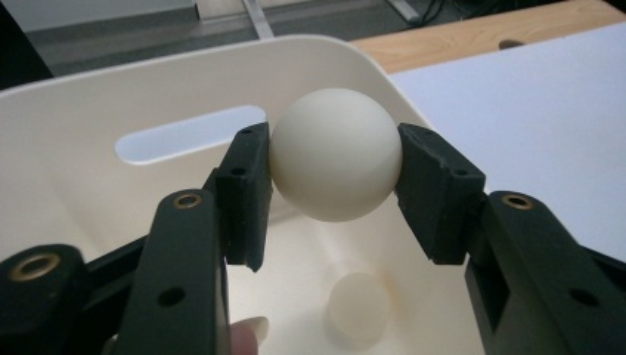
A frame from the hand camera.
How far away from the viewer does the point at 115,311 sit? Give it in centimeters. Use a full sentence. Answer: The range from the camera to the point at 115,311 is 6.4 cm.
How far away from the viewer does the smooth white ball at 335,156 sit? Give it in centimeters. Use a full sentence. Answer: The range from the camera to the smooth white ball at 335,156 is 9.7 cm.
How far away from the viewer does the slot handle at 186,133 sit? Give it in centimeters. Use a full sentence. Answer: The range from the camera to the slot handle at 186,133 is 29.8 cm.
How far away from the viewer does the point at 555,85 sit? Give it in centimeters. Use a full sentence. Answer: The range from the camera to the point at 555,85 is 39.0 cm.
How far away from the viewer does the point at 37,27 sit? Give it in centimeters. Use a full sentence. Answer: The range from the camera to the point at 37,27 is 143.9 cm.
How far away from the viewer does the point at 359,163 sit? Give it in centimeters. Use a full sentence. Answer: The range from the camera to the point at 359,163 is 9.8 cm.
